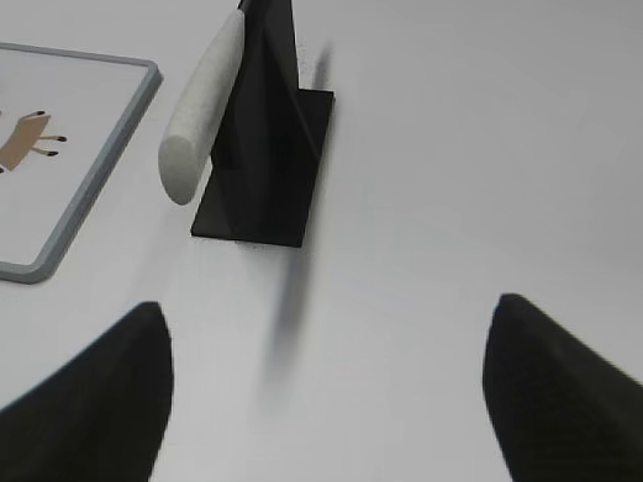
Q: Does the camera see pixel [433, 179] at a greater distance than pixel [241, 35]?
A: yes
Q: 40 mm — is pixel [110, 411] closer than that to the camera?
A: no
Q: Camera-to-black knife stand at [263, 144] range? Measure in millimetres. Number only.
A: 392
